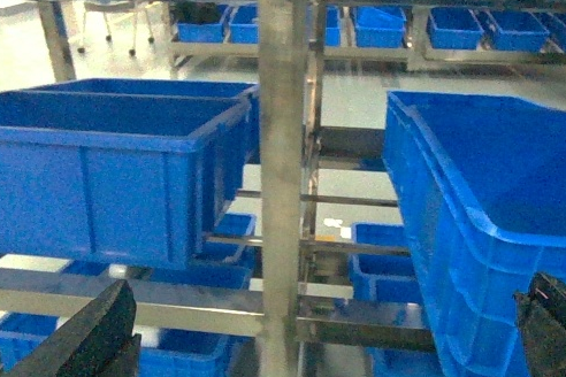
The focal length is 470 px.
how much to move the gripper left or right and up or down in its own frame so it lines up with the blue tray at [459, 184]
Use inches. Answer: right by 5.8 inches and down by 5.5 inches
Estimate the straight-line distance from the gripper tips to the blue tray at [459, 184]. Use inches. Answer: about 14.2 inches
